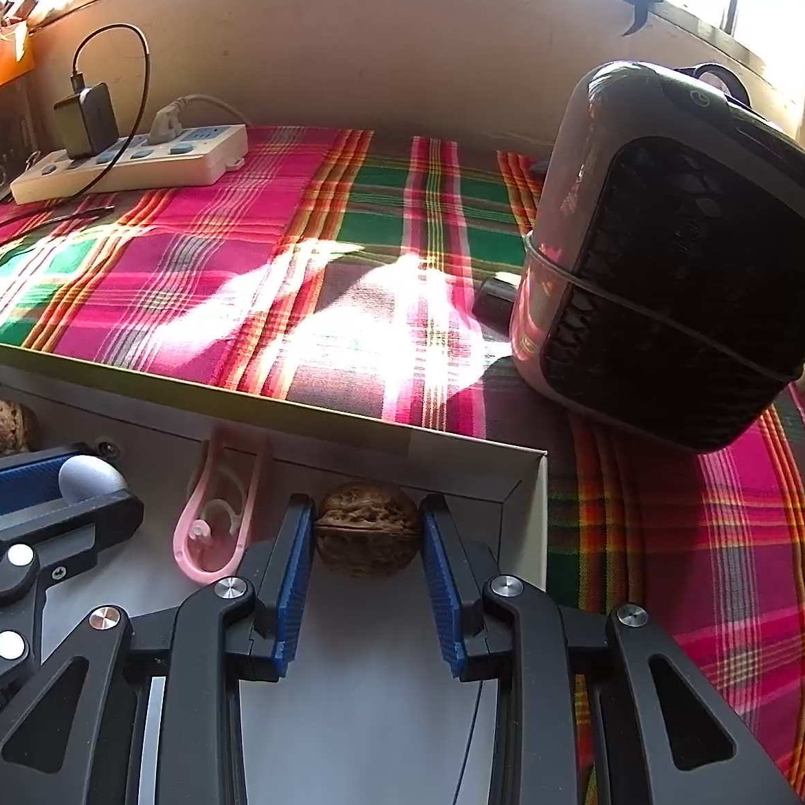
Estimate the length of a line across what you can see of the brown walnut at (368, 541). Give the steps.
True size ≈ 2.7 cm
Edges: (368, 481), (368, 576)
Apparent size = 576 - 481 = 95 px
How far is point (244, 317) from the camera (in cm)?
18.5
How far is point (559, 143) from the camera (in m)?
0.104
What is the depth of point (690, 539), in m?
0.126
